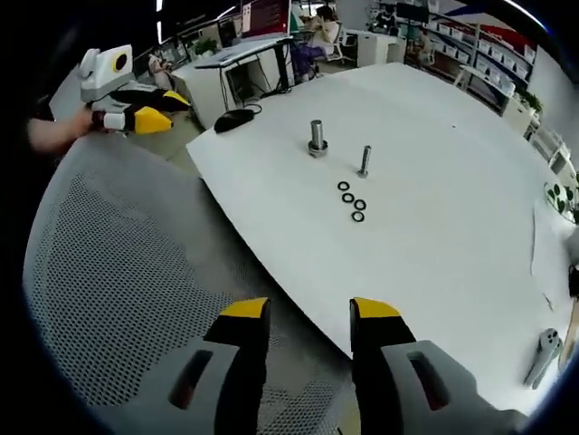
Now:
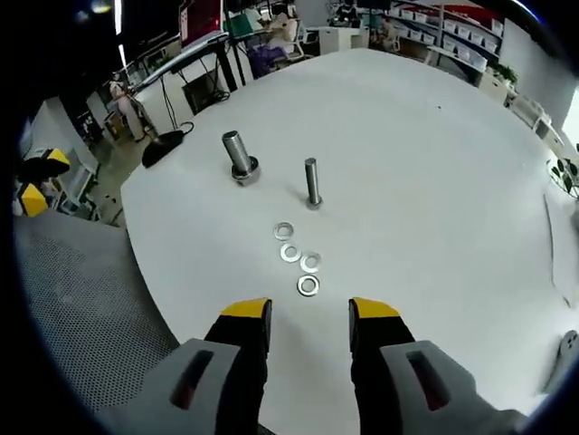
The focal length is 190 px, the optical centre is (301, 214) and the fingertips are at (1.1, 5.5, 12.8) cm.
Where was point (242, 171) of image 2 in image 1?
[317, 148]
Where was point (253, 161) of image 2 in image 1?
[324, 143]
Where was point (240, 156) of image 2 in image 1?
[318, 138]
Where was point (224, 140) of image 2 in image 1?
[312, 125]
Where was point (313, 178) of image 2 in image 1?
[366, 159]
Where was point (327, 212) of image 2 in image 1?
[370, 180]
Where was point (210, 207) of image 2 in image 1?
[289, 167]
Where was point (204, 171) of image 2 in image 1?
[280, 144]
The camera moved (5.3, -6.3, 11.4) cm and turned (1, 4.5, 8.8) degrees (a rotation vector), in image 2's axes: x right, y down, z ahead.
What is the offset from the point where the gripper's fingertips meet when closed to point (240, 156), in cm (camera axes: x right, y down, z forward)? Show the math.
In image 1: (318, 138)
Lens distortion: too large to triangulate
Depth by eye ≈ 19.3 cm
Right of the camera ≈ -6.7 cm
Down from the camera ≈ -6.3 cm
From the fingertips = (right, down, depth) - fingertips = (-6.7, -6.3, 19.3) - (1.1, 5.5, 12.8) = (-7.8, -11.8, 6.5) cm
If I closed now, would that point be between the fingertips? no
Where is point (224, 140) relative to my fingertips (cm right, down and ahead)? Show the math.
In image 1: (312, 125)
Lens distortion: too large to triangulate
Depth by eye ≈ 17.3 cm
Right of the camera ≈ -7.9 cm
Down from the camera ≈ -7.5 cm
From the fingertips = (right, down, depth) - fingertips = (-7.9, -7.5, 17.3) - (1.1, 5.5, 12.8) = (-9.0, -13.0, 4.5) cm
If I closed now, would that point be between the fingertips? no
